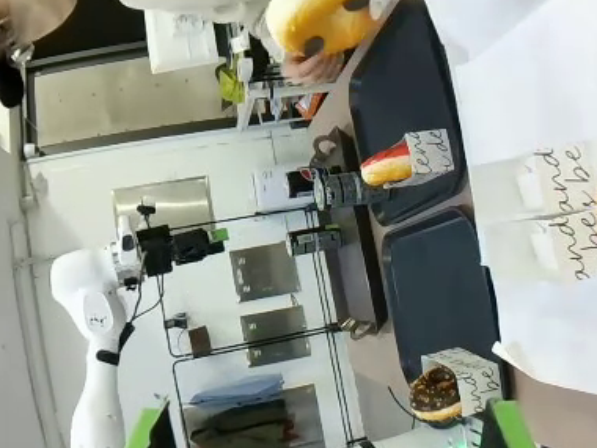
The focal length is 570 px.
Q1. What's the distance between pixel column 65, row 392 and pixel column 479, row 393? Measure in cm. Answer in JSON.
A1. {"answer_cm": 448.9}

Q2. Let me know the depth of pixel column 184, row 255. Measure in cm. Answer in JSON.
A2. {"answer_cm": 103.8}

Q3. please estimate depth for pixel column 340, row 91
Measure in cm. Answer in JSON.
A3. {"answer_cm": 108.3}

